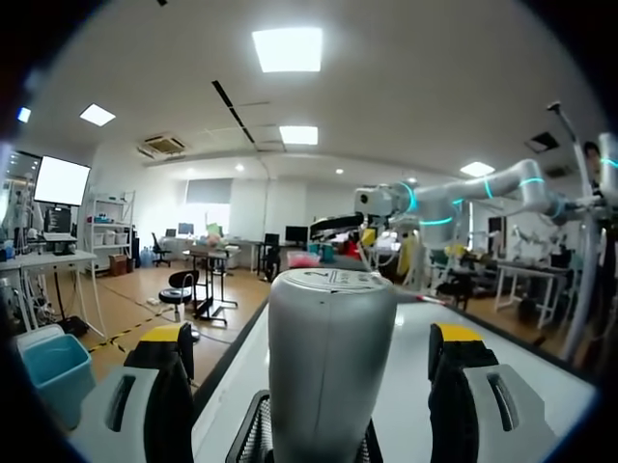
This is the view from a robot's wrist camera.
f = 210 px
(1) In terms of depth, which comes first from the camera: the point at (319, 164) or the point at (468, 130)?
Solution: point at (468, 130)
(2) Distance between the point at (468, 130) and the point at (400, 149) please
Measure in feet. Leave out the unit.
Solution: 4.5
(3) Along the viewing direction, how far away is the point at (358, 83) (feet)? Leave out the unit.
Solution: 5.6
(4) how far away is the point at (290, 376) from the point at (348, 249)
Measure in feet. Leave out the unit.
Solution: 14.5
(5) Determine the additional camera distance of the point at (400, 149) over the point at (290, 376). Measure in feet. Leave out the unit.
Solution: 10.4
(6) How far do you reckon the point at (247, 258) is from the point at (358, 83) (feet)? Leave out the unit.
Solution: 14.4
